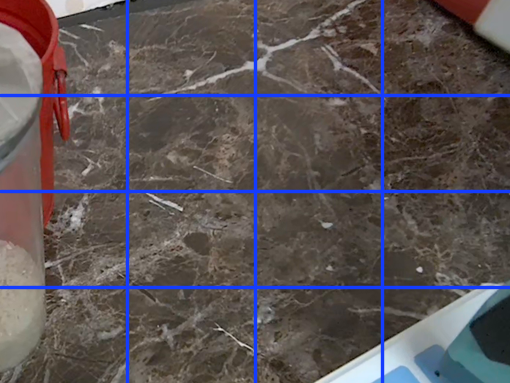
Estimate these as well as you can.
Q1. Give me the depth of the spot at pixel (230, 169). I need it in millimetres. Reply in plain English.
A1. Roughly 361mm.

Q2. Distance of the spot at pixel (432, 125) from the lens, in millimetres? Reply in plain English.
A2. It's about 446mm away.

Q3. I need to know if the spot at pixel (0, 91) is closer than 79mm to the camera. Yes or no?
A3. No

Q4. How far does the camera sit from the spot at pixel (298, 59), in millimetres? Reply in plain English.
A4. 458mm, roughly.

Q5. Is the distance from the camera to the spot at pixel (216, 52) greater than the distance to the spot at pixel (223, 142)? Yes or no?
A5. Yes

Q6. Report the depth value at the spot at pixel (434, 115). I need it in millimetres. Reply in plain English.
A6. Its depth is about 454mm.

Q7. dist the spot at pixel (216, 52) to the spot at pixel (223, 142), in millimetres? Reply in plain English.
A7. About 99mm, straight-line.

